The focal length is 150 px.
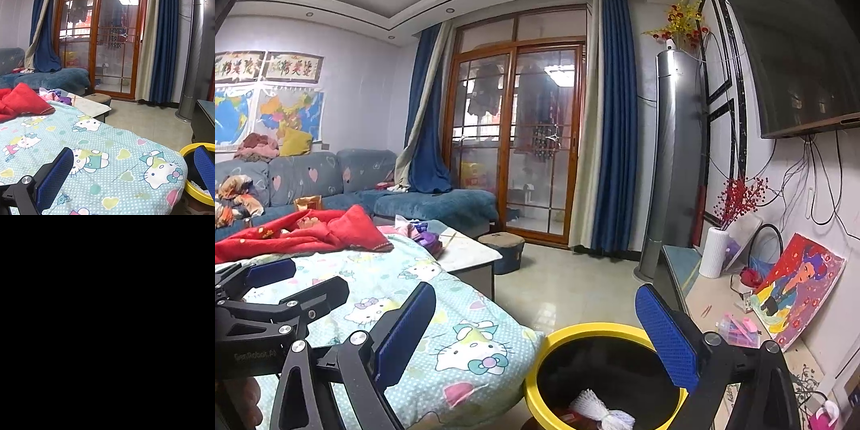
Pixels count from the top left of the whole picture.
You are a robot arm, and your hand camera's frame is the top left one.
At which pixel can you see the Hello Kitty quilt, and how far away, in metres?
(94,148), 0.363 metres

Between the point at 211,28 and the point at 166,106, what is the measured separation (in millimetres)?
1363

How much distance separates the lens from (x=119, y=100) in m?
2.414

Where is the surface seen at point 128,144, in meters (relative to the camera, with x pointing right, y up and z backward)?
(0.054, -0.097, -0.381)

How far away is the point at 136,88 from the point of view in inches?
85.58

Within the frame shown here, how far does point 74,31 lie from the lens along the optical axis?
247.4cm

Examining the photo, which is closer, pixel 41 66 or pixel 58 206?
pixel 58 206

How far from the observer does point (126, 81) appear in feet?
8.205

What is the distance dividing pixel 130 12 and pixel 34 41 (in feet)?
5.497

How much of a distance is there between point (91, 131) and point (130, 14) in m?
2.368

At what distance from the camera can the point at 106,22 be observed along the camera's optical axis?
228.4cm

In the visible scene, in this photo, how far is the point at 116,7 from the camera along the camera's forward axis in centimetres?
213.6

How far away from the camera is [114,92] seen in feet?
8.416

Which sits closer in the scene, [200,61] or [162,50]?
[200,61]

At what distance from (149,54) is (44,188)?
2.101 meters

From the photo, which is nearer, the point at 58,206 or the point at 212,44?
the point at 58,206

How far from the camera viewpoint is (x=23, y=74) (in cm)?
201.5

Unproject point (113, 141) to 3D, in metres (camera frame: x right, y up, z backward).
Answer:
(0.014, -0.088, -0.381)
